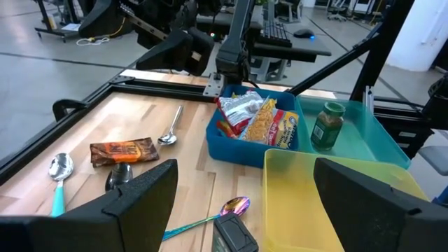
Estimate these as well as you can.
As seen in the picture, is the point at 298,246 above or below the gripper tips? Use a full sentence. The point at 298,246 appears below the gripper tips in the picture.
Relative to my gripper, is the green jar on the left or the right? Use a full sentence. Relative to the gripper, the green jar is on the right.
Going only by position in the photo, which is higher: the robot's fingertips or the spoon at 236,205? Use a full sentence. In the photo, the robot's fingertips appear higher than the spoon at 236,205.
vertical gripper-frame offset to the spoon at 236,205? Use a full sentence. In the eye-in-hand camera, the up/down gap between the gripper's aim and the spoon at 236,205 is 18.9cm down.
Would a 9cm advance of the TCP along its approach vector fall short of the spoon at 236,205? Yes.
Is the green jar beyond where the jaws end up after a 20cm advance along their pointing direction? Yes.
